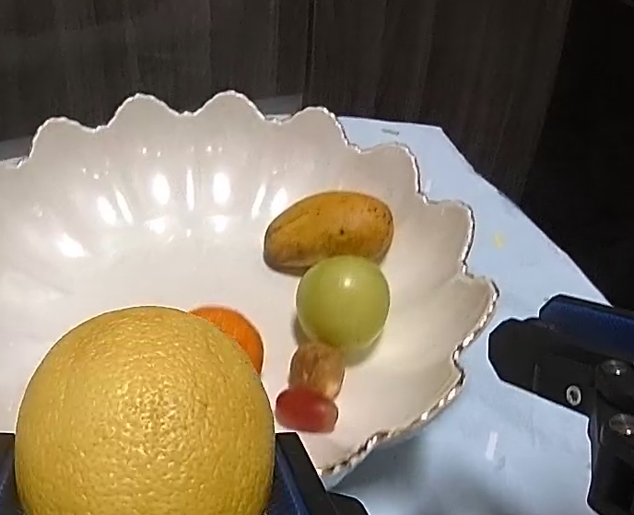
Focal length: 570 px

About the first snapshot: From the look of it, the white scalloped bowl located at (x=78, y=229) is 0.326 m from the camera.
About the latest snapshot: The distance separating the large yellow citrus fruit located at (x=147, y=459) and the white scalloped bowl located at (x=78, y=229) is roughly 0.275 m.
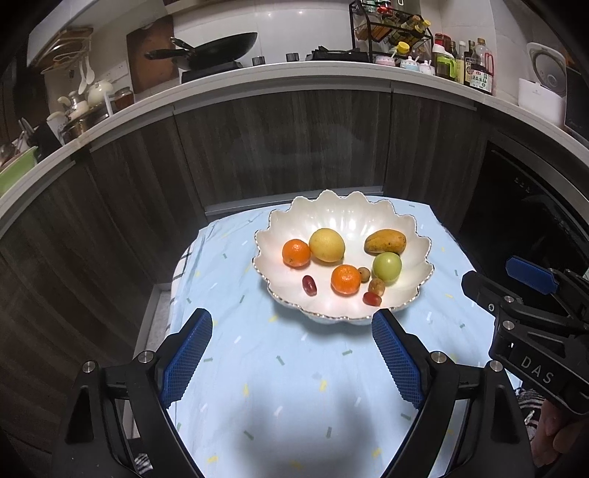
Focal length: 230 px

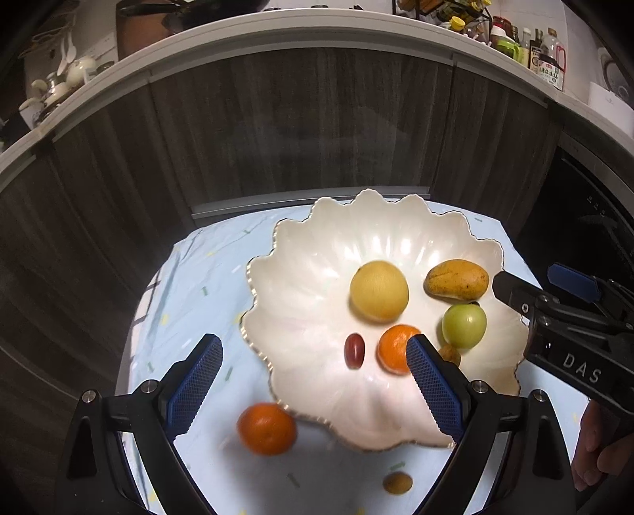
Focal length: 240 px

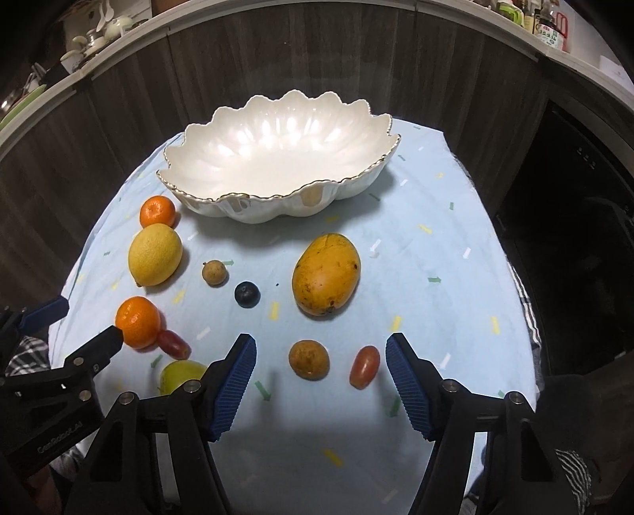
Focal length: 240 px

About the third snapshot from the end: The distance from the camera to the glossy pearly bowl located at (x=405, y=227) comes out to 0.371 m.
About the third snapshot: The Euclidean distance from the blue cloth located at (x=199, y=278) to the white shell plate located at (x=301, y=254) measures 0.142 m.
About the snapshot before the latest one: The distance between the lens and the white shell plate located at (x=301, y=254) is 0.270 m.
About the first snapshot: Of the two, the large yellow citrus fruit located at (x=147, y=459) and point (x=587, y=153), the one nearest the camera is the large yellow citrus fruit located at (x=147, y=459).
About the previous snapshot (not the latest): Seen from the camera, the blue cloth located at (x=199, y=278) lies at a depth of 0.294 m.
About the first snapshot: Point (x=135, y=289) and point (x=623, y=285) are 0.734 m apart.
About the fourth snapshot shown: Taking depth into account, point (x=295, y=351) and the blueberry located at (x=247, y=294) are 0.065 m apart.
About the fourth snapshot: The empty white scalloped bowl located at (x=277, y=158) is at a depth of 0.312 m.
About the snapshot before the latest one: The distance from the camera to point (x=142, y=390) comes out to 0.061 m.
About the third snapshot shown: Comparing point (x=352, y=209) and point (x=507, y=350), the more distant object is point (x=352, y=209).
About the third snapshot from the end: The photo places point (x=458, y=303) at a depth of 0.295 m.
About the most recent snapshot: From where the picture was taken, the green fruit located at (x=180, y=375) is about 0.124 m away.
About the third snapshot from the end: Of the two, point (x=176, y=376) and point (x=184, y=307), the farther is point (x=184, y=307).
